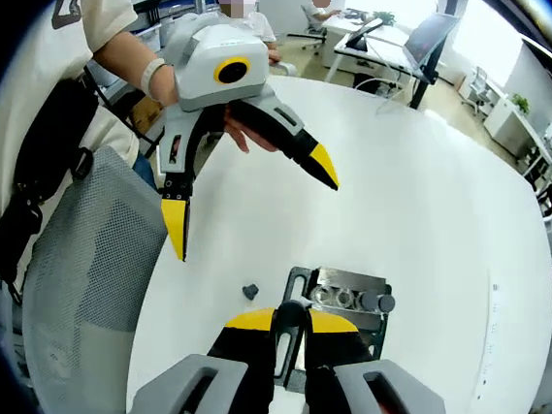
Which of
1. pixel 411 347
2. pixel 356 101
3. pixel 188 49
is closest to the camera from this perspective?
pixel 188 49

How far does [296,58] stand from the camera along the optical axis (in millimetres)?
2484

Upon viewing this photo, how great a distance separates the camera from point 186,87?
0.13 meters

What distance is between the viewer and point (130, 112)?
1.10m

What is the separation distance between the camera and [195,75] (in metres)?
0.12

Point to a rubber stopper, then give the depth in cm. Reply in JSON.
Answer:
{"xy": [291, 312], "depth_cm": 11.6}

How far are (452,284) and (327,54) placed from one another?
2914mm

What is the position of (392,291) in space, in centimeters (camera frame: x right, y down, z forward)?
(15.4, 11.3, 22.6)

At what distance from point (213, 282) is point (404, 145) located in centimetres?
44.2

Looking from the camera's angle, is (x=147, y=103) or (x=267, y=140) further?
(x=147, y=103)

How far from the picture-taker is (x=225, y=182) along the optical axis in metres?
0.31

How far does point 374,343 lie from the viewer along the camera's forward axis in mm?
189

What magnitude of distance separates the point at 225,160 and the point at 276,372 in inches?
12.72

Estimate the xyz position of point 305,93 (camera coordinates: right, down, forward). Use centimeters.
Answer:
(7.1, -28.7, 45.9)

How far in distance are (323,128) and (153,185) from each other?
0.34 m

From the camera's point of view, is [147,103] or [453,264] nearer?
[453,264]

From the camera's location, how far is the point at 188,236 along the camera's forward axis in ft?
0.88

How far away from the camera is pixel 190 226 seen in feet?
0.91
